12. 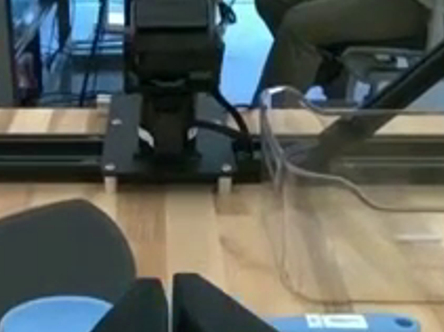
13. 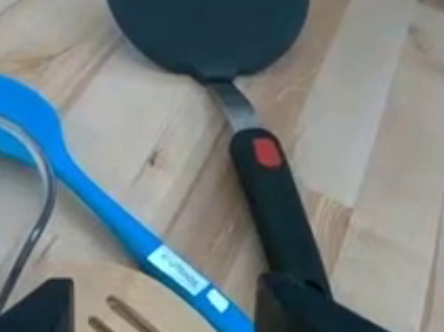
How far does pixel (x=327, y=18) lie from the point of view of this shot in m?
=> 0.491
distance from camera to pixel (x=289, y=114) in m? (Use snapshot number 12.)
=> 0.635
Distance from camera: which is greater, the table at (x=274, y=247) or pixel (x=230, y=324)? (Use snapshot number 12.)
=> table at (x=274, y=247)
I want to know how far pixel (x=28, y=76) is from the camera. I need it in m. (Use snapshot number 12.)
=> 2.146
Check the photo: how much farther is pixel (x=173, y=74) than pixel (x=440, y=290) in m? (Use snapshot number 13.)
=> 0.058
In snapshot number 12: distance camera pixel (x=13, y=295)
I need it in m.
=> 0.428
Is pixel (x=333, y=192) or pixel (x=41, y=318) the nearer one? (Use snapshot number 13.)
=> pixel (x=41, y=318)
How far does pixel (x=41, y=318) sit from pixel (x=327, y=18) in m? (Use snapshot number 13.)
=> 0.434
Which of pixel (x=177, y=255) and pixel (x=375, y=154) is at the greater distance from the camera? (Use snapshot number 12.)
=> pixel (x=375, y=154)
